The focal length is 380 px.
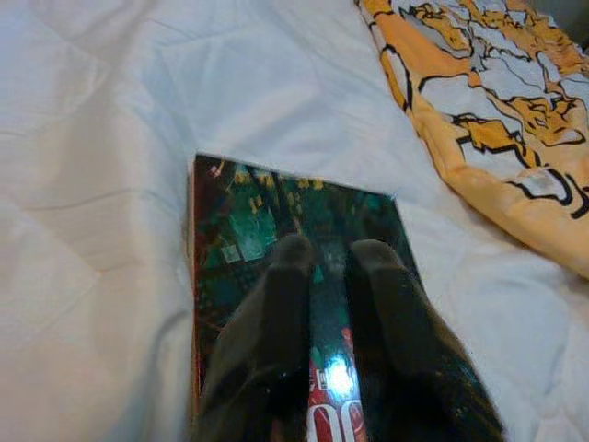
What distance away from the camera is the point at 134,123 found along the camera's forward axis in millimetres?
205

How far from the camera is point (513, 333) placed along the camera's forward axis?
242 mm

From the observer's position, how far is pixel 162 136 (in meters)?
0.21

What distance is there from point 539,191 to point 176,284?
28.7cm

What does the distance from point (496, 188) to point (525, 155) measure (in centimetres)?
12.9

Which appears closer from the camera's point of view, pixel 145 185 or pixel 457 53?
pixel 145 185

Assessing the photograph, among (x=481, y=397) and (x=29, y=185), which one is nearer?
(x=481, y=397)

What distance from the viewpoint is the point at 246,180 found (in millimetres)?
214

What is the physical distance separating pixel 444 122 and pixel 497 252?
14.0cm

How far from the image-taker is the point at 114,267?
159mm

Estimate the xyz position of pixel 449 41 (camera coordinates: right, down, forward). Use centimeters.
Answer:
(21.7, -25.9, 53.4)

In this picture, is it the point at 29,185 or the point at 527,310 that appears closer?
the point at 29,185

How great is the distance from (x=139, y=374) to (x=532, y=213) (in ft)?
0.94

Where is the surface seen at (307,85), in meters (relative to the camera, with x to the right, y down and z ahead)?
(0.008, -0.115, 0.313)

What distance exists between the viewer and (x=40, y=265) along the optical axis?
0.491ft

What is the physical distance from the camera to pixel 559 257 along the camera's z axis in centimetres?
28.7

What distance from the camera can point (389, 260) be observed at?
8.4 cm

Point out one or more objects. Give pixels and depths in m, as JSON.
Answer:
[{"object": "cover", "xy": [267, 213], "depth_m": 0.208}]
